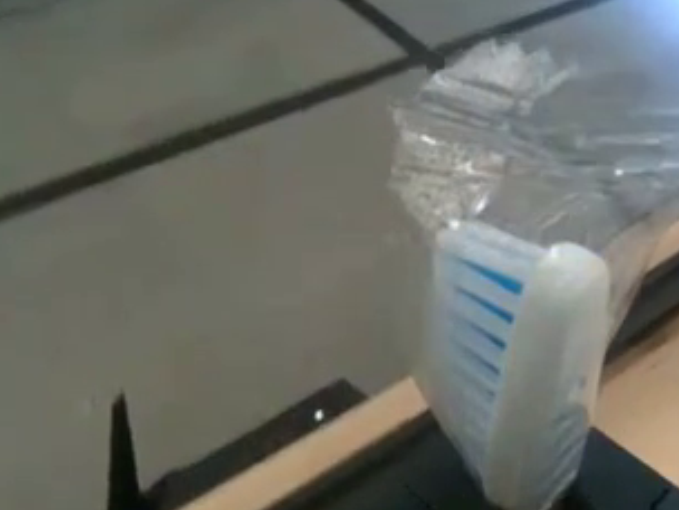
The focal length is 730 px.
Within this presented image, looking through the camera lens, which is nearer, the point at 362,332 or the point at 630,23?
the point at 362,332

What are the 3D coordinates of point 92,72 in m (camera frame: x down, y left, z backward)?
(-0.513, 0.688, -2.211)

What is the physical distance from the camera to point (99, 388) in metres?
1.418

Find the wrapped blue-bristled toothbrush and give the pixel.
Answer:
(512, 372)

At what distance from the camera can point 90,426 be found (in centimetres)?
136.2

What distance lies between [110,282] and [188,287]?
166mm

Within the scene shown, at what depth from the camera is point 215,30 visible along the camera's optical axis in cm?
237.6

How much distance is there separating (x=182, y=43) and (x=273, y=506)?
2.230 metres

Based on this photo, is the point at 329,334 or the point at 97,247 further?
the point at 97,247

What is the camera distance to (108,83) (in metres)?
2.170

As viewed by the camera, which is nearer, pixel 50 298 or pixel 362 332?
pixel 362 332

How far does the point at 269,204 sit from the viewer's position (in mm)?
1767

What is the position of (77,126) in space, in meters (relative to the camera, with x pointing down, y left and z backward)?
(-0.331, 0.673, -2.031)

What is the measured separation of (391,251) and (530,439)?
156.3 centimetres

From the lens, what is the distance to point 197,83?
2157 millimetres

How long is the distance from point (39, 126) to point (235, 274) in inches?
31.20

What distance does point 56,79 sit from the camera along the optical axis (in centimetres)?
219.6

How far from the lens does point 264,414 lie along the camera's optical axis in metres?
1.348
